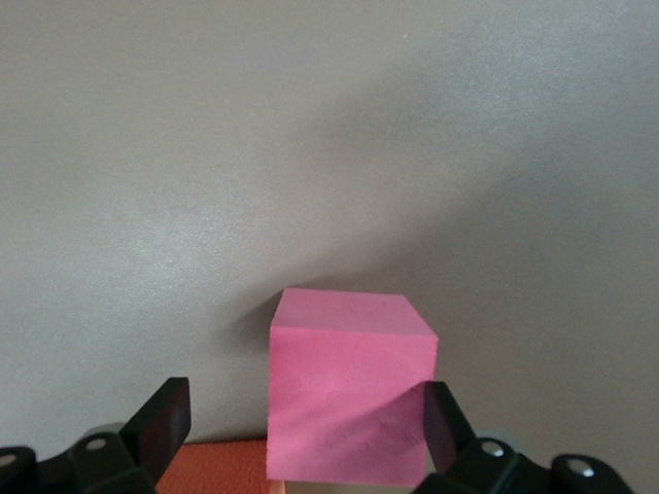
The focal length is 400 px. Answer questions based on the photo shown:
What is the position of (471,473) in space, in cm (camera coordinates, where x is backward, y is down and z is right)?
(-9.4, 5.3, 3.3)

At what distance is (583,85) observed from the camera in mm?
186

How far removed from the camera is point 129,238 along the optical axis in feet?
0.638

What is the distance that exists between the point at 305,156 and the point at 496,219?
0.098 metres

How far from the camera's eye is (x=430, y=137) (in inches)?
7.43

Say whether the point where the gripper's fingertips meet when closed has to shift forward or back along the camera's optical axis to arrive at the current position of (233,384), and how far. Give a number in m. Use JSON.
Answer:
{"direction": "forward", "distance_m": 0.042}

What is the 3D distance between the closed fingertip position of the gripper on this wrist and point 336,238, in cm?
7.6

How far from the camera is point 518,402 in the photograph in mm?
210

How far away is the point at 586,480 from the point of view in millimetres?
91

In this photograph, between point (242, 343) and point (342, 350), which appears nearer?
point (342, 350)

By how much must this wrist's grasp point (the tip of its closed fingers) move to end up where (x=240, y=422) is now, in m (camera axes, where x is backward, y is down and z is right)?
(-0.046, 0.028, -0.038)

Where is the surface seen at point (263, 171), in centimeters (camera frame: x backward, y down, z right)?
(-19.0, -3.8, -3.3)

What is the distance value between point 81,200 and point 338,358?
147 mm

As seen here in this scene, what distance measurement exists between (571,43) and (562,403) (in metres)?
0.179

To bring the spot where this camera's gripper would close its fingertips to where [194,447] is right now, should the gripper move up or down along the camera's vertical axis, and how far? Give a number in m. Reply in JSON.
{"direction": "down", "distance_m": 0.041}

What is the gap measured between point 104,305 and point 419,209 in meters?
0.164

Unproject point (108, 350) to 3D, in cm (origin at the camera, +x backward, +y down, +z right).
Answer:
(-20.3, 5.1, -11.5)

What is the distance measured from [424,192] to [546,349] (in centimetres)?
10.4

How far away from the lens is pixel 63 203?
0.192m

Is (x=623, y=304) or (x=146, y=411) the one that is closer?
(x=146, y=411)

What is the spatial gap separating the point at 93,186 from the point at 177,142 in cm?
4.7

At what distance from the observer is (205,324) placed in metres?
0.201

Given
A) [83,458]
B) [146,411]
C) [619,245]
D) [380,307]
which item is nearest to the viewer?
[83,458]

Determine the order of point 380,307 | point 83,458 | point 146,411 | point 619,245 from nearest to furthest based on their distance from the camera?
1. point 83,458
2. point 146,411
3. point 380,307
4. point 619,245

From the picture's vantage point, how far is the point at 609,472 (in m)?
0.095

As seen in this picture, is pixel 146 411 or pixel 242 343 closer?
pixel 146 411

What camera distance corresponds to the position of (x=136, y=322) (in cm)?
20.1
